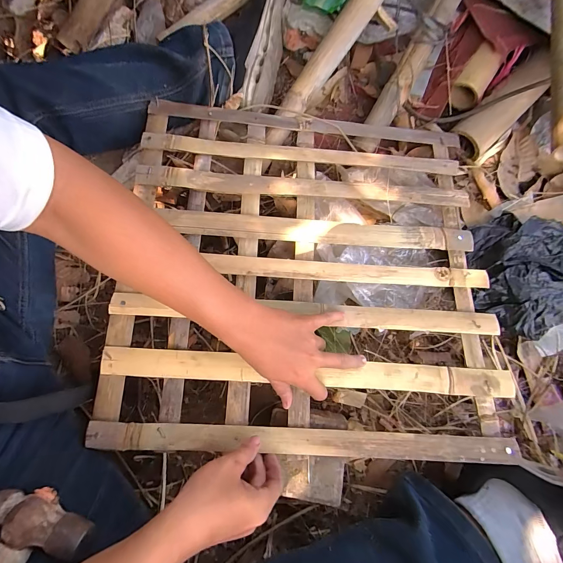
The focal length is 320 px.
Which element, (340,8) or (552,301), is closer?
(552,301)

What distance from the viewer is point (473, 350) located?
44.3 centimetres

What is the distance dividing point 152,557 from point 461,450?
343 mm

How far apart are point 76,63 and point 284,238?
43.5 centimetres

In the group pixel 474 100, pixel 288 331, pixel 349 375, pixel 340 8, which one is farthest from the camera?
pixel 474 100

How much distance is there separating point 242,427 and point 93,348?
28.5 centimetres

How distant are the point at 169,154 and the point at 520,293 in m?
0.594

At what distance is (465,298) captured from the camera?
466 mm

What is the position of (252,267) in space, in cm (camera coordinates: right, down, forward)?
(-4.1, -1.9, 44.5)

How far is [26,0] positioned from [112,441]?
862mm

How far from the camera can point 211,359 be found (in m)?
0.406

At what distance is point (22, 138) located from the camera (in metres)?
0.228

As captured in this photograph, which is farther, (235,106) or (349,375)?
(235,106)

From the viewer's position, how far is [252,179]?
495mm

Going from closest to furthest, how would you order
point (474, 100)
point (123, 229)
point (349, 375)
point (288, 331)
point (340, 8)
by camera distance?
point (123, 229), point (288, 331), point (349, 375), point (340, 8), point (474, 100)

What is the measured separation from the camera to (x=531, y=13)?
22.69 inches

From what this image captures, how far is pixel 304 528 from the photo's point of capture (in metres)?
0.430

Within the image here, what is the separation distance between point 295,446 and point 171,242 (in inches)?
10.81

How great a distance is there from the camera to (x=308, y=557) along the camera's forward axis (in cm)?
33.7

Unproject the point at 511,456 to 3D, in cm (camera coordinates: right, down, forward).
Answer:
(27.4, 20.9, 37.6)

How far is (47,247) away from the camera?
471mm

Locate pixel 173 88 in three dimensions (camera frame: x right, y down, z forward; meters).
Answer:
(-0.184, -0.331, 0.540)

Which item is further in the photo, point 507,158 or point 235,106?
point 507,158
